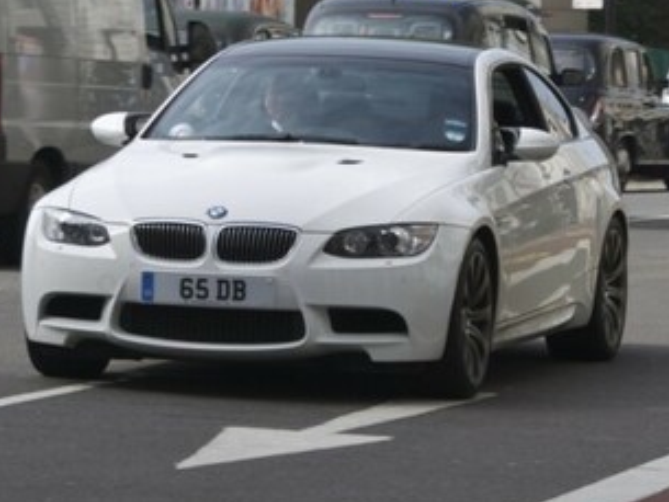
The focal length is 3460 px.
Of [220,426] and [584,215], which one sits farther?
[584,215]

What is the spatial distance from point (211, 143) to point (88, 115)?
8.47 meters

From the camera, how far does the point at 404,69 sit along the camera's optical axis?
14629 millimetres

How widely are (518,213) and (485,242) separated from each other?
52 cm

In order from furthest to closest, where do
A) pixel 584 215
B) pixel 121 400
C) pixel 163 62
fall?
pixel 163 62
pixel 584 215
pixel 121 400

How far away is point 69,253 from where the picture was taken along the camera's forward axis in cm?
1328

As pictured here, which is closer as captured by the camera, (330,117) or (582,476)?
(582,476)

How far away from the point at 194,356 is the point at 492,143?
1.84 metres

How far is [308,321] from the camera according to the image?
12.9 metres

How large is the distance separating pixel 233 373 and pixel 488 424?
6.27 feet

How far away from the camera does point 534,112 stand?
15.3 m

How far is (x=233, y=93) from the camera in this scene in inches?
572

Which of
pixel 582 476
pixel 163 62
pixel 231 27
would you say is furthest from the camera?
pixel 231 27

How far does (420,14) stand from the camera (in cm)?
2599

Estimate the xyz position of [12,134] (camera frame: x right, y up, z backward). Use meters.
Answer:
(-1.97, 0.71, -21.14)

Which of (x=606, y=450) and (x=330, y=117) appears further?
(x=330, y=117)

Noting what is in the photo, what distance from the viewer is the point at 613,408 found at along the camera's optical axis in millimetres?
13261

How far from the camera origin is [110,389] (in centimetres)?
1340

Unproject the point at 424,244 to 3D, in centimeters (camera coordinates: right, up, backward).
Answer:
(34, 2, -1308)

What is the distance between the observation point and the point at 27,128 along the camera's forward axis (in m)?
21.4

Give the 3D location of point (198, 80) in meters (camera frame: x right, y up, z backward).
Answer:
(-0.58, 0.73, -14.73)

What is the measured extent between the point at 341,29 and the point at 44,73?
471cm

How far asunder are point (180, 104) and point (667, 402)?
8.21 ft
